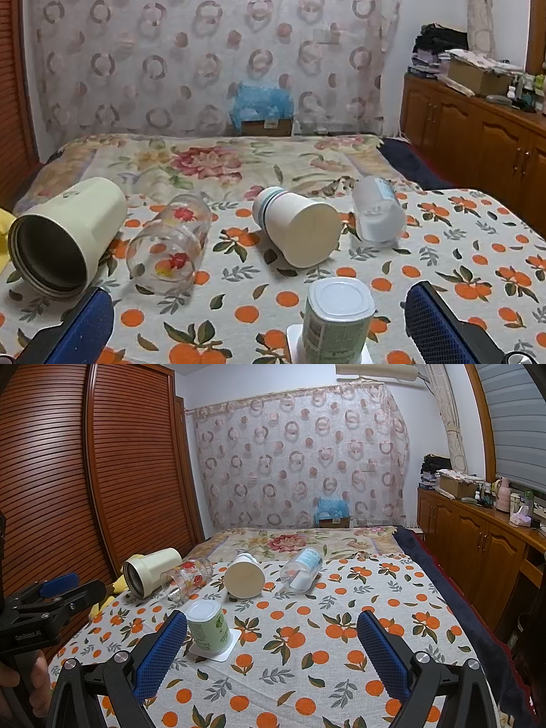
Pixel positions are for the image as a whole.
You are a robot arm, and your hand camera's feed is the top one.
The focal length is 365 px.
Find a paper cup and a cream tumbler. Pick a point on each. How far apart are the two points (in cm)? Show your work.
Paper cup: at (297, 227), depth ≈ 34.4 cm
Cream tumbler: at (69, 236), depth ≈ 27.2 cm
Gap across the image ≈ 19.4 cm
Depth gap = 34.4 - 27.2 = 7.2 cm
Straight-line distance = sqrt(gap across the image^2 + depth gap^2) = sqrt(19.4^2 + 7.2^2) = 20.7 cm
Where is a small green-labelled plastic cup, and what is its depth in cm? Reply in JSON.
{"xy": [335, 324], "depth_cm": 22.2}
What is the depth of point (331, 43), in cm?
211.9
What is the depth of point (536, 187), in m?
1.22
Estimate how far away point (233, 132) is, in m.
2.13
